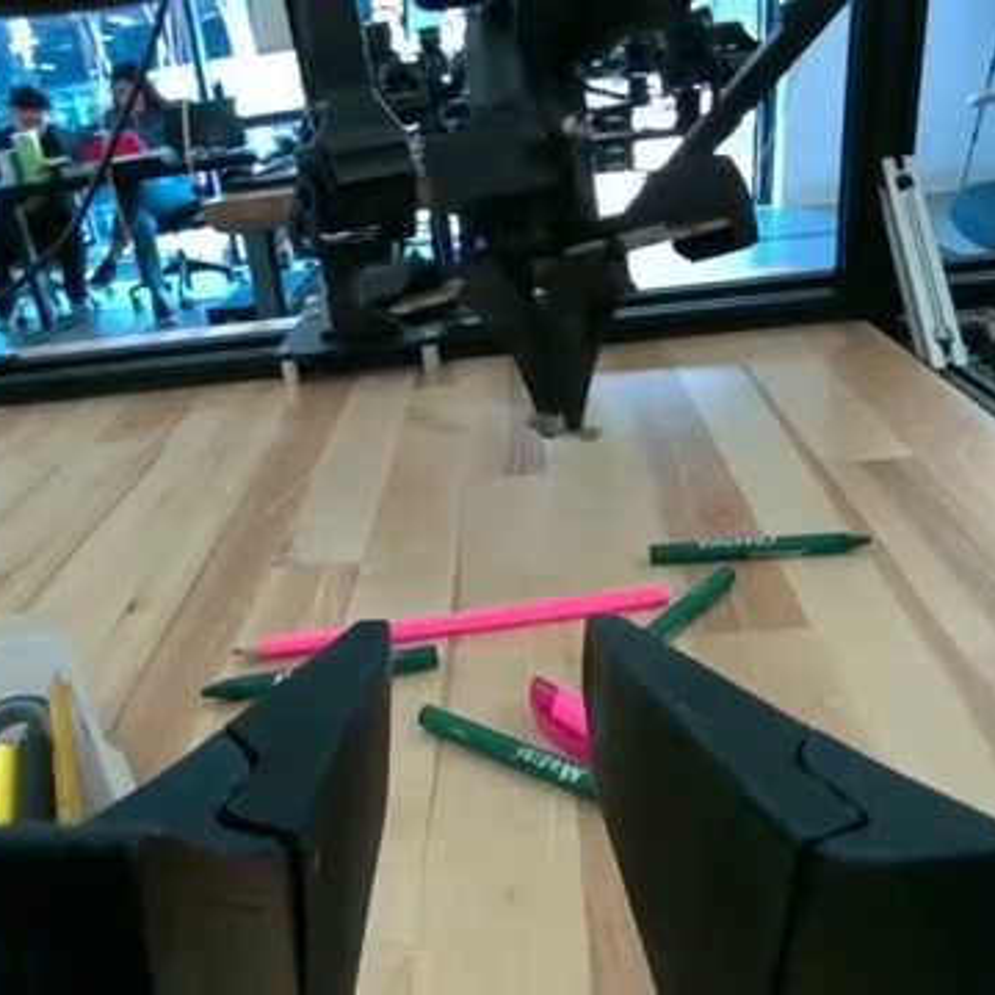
What is the distance that the fingertips are from the yellow pencil at x=67, y=797 in centimeters? Just the number. Answer: 20.9
